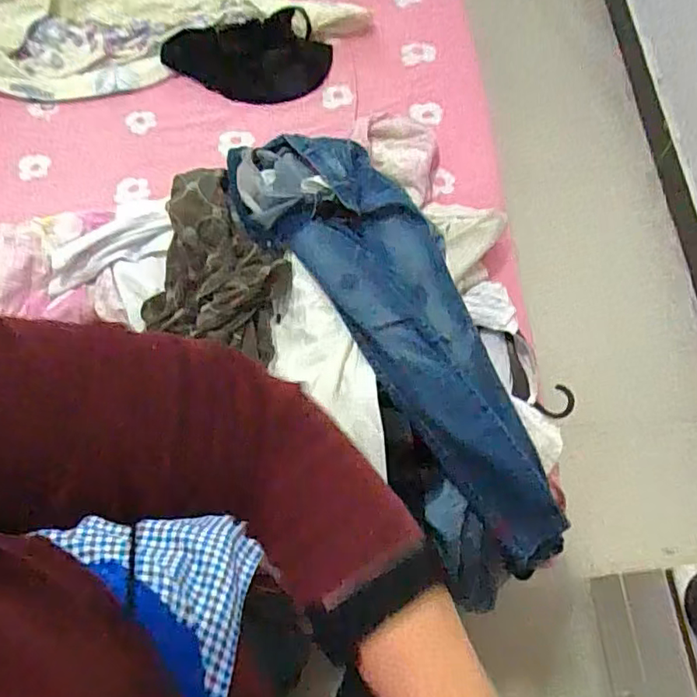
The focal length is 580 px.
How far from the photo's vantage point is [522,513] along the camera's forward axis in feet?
2.982

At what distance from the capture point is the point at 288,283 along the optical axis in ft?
3.278

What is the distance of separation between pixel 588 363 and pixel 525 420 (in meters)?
1.076

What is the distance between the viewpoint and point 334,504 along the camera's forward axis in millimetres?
274

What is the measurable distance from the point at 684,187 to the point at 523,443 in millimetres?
1285

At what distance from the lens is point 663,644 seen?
114.8cm

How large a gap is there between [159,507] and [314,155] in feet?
3.145

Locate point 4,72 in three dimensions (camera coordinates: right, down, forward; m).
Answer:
(-0.861, -0.690, 1.459)

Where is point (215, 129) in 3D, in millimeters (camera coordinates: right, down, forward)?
(-313, -517, 1376)

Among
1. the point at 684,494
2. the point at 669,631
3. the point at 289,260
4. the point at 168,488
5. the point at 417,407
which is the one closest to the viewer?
the point at 168,488

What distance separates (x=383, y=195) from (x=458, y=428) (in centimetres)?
48.9

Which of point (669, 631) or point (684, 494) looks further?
point (684, 494)

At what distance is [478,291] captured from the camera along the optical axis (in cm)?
106.1

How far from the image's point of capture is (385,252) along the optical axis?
1010 millimetres

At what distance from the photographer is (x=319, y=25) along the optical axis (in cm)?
145.7

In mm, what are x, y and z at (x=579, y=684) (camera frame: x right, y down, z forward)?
(512, 743, 1290)

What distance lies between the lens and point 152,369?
0.854ft

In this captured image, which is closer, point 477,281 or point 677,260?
point 477,281

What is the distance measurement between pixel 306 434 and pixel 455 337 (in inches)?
28.84

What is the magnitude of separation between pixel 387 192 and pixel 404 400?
0.450 m

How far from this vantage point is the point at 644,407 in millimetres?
1802

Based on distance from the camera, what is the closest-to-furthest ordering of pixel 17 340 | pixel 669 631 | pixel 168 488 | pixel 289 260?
pixel 17 340 < pixel 168 488 < pixel 289 260 < pixel 669 631

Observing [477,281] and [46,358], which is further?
[477,281]
